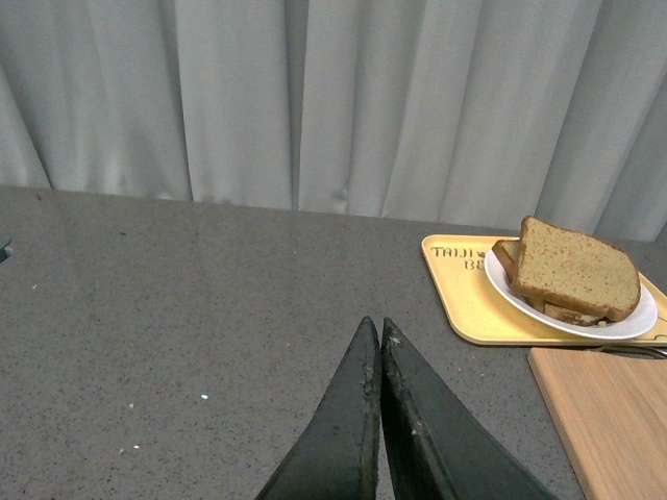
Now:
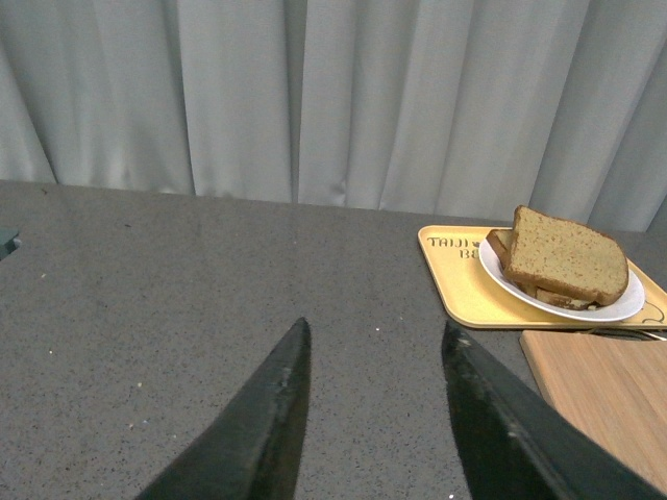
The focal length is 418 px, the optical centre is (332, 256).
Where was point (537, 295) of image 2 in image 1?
[545, 310]
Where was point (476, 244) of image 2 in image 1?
[482, 254]
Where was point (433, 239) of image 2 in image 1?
[436, 248]
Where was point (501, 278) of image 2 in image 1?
[508, 292]
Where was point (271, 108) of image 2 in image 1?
[271, 114]
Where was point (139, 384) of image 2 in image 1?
[131, 405]
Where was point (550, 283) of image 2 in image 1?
[559, 298]
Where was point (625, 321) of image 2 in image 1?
[637, 338]
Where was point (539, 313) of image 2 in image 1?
[547, 329]
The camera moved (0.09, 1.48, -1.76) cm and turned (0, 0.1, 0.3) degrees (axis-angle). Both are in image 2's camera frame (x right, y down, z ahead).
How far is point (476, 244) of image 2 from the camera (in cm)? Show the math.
Match in image 1: (482, 254)
Lens distortion: small
Without the rotation = (482, 254) rotated by (0, -0.1, -0.3) degrees = (481, 253)
Parallax in y = 253 - 244 = 9 px, too small to triangulate
Depth by eye ≈ 65.8 cm
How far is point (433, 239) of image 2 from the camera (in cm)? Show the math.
Match in image 1: (436, 248)
Lens distortion: small
Without the rotation = (436, 248) rotated by (0, -0.1, -0.3) degrees = (435, 247)
Parallax in y = 247 - 239 = 8 px, too small to triangulate
Depth by eye ≈ 66.6 cm
